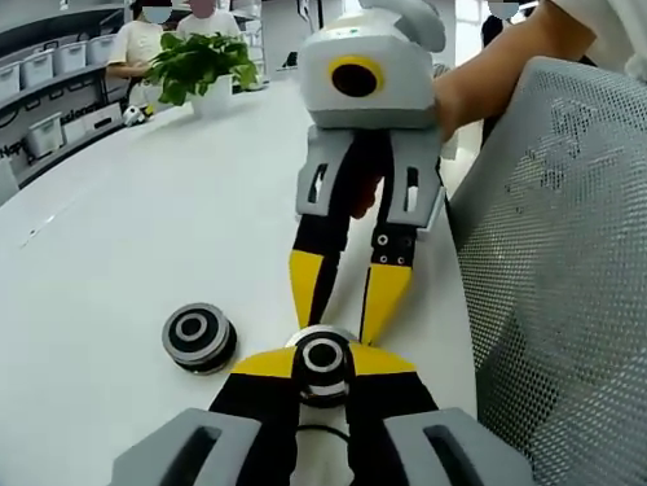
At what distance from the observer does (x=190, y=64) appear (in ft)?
1.958

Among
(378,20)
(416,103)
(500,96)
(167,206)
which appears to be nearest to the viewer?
(378,20)

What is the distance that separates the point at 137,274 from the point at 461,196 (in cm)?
32.6

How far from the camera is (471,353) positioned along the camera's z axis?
137 millimetres

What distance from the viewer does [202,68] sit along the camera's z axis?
61.8cm

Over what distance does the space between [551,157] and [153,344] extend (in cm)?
30.8

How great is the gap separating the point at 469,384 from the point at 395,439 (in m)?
0.099

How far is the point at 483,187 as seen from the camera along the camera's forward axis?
224mm

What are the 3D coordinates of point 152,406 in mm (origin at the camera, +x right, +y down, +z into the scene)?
(-99, 95, 114)

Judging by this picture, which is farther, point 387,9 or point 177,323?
point 177,323

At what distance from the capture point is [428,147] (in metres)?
0.143

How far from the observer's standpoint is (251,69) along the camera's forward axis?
70.8cm

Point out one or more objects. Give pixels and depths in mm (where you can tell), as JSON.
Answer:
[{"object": "thin loose black ring", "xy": [320, 477]}, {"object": "wheel", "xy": [322, 360], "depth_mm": 126}, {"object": "potted plant", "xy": [199, 65], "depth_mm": 610}]

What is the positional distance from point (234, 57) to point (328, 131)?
2.380ft

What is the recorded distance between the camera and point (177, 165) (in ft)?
1.359

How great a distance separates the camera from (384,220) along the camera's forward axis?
0.475 feet

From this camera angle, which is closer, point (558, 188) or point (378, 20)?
point (378, 20)

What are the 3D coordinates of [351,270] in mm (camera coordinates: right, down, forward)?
(20, 20, 200)
